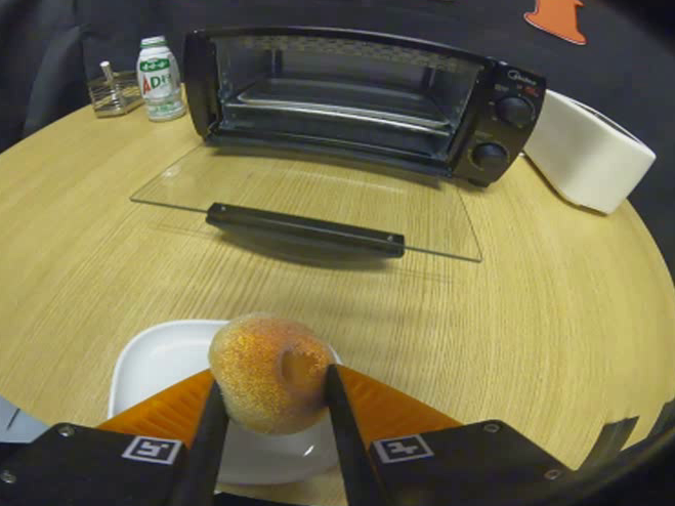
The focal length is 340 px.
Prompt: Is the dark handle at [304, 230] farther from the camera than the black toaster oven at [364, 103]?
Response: No.

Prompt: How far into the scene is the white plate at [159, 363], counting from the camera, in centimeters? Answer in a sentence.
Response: In this image, the depth of the white plate at [159, 363] is roughly 17.9 cm.

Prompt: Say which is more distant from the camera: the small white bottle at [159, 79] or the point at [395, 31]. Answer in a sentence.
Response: Given the small white bottle at [159, 79] and the point at [395, 31], the farther one from the lens is the point at [395, 31].

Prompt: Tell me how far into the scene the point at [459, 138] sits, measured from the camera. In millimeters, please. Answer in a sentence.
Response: From the lens, the point at [459, 138] is about 310 mm away.

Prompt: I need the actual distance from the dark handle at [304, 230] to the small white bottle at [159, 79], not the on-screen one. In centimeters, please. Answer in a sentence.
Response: The segment joining the dark handle at [304, 230] and the small white bottle at [159, 79] has a length of 39.9 cm.

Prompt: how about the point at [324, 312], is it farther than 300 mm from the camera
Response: No.

